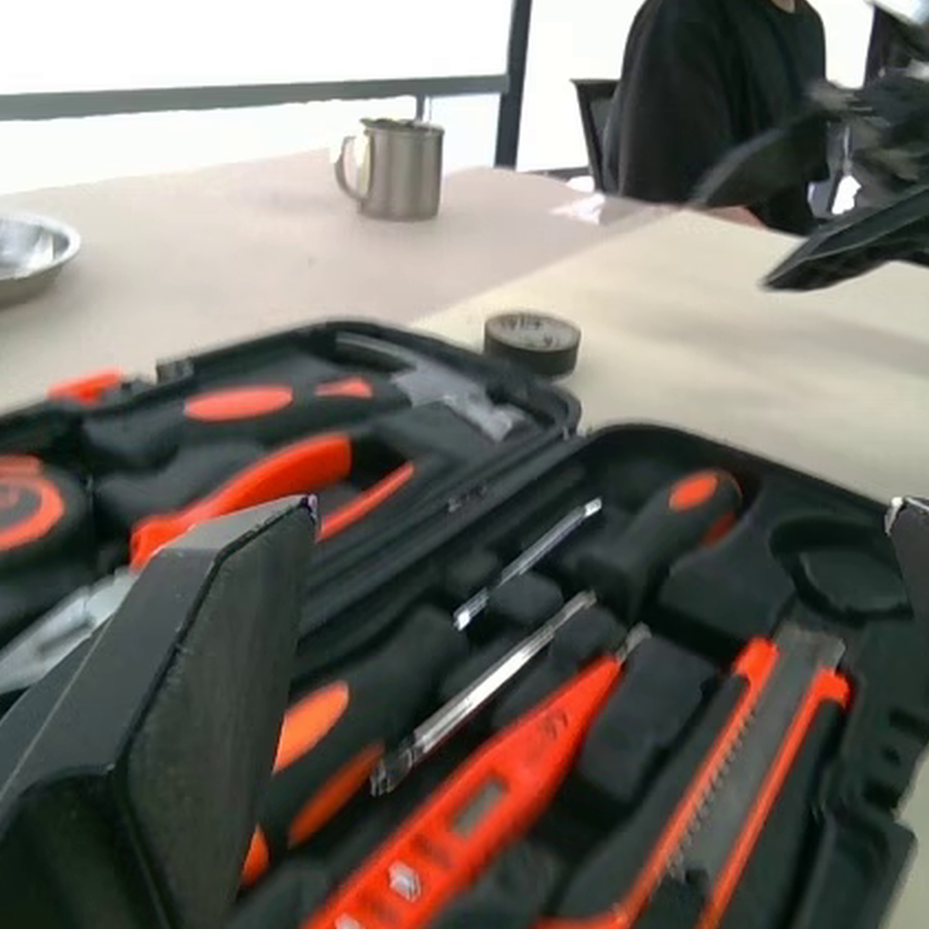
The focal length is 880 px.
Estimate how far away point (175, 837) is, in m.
0.065
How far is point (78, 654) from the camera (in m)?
0.068
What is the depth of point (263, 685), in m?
0.085
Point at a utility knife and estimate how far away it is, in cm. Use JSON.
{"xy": [725, 789], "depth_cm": 19.5}
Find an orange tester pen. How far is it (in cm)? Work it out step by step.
Pixel: (461, 822)
Endpoints: (440, 791), (500, 848)
Span in pixels = sqrt((500 - 440)**2 + (848 - 791)**2) = 83 px
True span ~ 1.7 cm
Depth = focal length * true span / span in pixels = 880 * 1.7 / 83 = 18.0 cm
